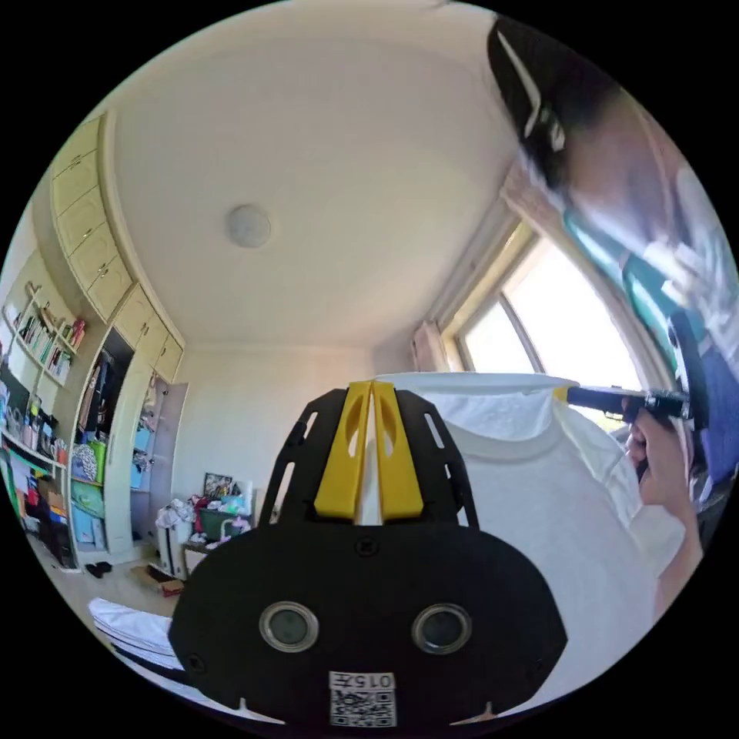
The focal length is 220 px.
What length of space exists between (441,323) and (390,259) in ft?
3.434

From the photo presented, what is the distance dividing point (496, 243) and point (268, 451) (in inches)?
129.16

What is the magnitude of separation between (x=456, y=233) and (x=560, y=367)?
1476 millimetres

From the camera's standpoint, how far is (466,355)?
2.446 meters

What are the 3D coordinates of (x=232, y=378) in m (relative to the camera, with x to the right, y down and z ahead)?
(-2.078, 0.000, 2.777)

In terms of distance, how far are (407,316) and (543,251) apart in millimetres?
1782

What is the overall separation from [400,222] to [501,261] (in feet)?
3.156

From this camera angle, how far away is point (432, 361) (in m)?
2.526

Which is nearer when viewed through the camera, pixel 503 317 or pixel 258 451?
pixel 503 317

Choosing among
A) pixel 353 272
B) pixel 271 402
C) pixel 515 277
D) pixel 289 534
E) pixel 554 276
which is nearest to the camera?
pixel 289 534

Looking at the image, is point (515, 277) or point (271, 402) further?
point (271, 402)

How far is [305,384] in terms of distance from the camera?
9.556 feet

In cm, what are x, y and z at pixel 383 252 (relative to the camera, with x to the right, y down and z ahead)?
(8.6, -121.9, 190.5)

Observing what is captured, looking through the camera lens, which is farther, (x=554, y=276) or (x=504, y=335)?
(x=504, y=335)

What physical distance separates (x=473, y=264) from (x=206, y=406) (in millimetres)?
3752

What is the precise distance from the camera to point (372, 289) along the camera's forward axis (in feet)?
7.647

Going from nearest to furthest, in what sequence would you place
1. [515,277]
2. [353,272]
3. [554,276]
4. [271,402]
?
[554,276]
[515,277]
[353,272]
[271,402]

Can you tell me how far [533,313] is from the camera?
1.497m

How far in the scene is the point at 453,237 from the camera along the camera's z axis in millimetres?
1718

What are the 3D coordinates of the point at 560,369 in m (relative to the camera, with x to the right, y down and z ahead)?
(1.365, -0.062, 1.241)

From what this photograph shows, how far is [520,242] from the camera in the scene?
1.364m

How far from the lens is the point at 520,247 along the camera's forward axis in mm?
1412

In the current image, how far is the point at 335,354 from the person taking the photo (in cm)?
321.4
